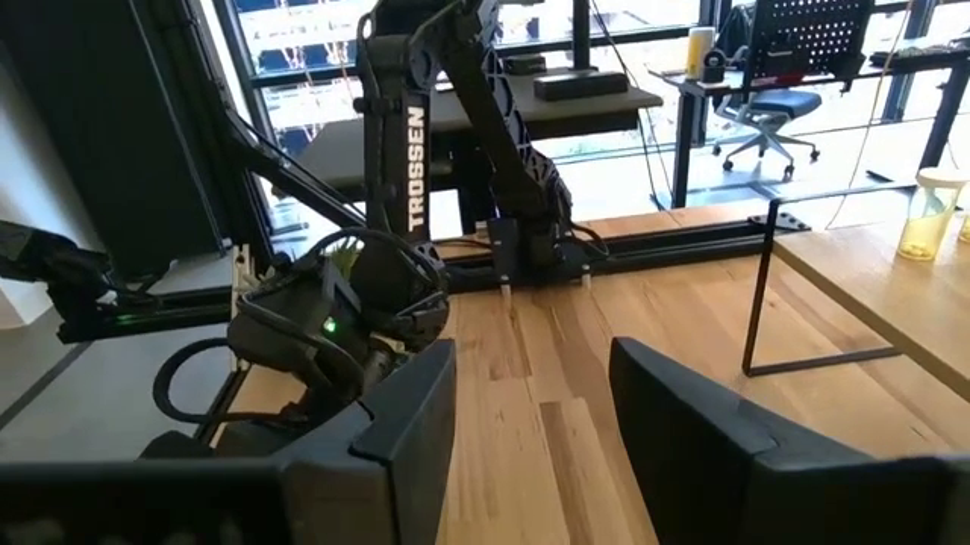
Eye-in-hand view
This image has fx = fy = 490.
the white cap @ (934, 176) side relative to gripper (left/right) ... right
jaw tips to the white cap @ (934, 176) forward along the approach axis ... 24.0 cm
